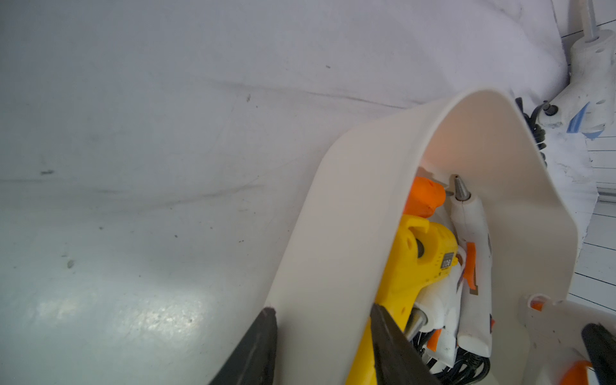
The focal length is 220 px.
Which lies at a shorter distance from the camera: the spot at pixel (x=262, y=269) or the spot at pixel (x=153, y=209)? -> spot at pixel (x=153, y=209)
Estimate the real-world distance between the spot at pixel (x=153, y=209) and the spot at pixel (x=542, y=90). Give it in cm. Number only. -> 42.9
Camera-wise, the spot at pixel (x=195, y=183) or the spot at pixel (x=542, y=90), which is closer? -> spot at pixel (x=195, y=183)
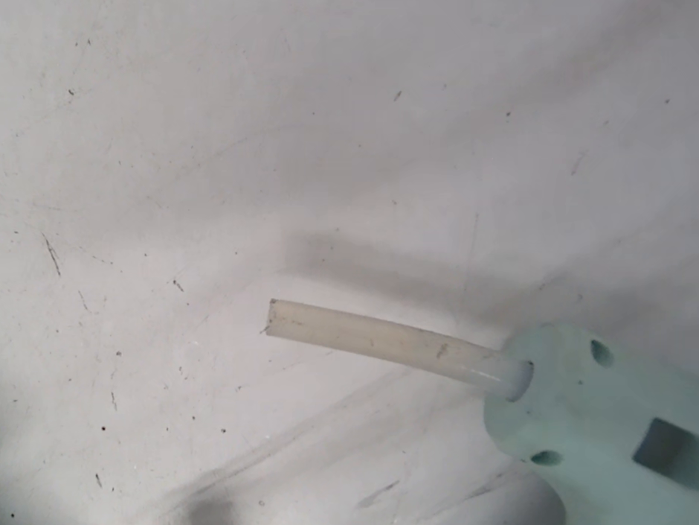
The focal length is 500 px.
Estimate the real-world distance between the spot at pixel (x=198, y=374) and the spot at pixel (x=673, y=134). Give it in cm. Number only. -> 16.2
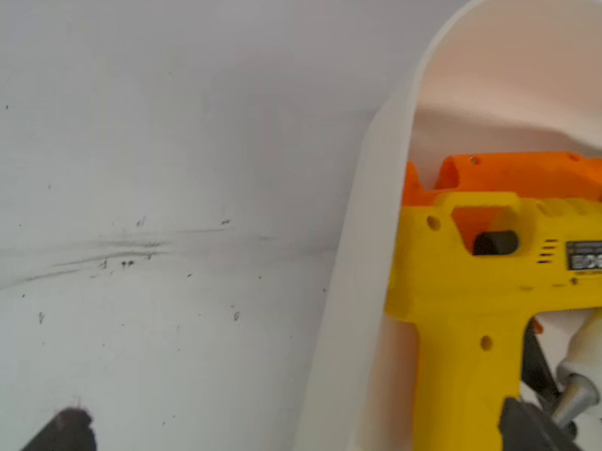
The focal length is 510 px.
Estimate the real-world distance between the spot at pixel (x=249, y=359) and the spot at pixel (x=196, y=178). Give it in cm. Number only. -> 6.9
